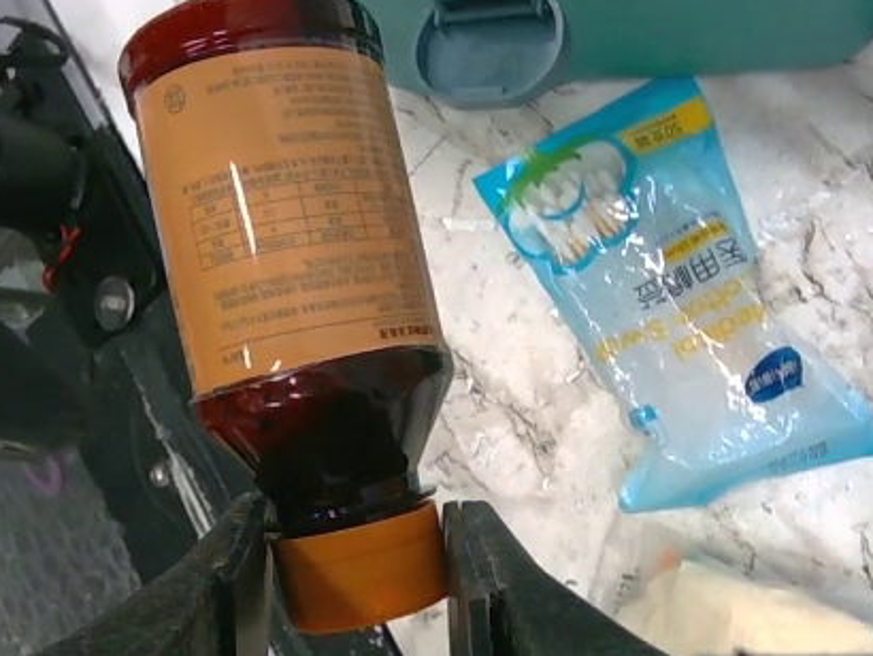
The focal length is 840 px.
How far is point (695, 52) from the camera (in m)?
0.288
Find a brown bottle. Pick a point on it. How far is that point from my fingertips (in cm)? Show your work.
Where the fingertips would meet: pixel (365, 509), depth ≈ 14.9 cm
Brown bottle: pixel (256, 88), depth ≈ 12.3 cm
Forward = object depth − fingertip depth = 12.3 − 14.9 = -2.6 cm
Right of the fingertips ≈ -1.5 cm
Down from the fingertips ≈ -6.5 cm
Distance = √(forward² + right² + down²) = √((-2.6)² + (-1.5)² + (-6.5)²) = 7.2 cm
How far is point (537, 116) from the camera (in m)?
0.355
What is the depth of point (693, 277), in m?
0.302
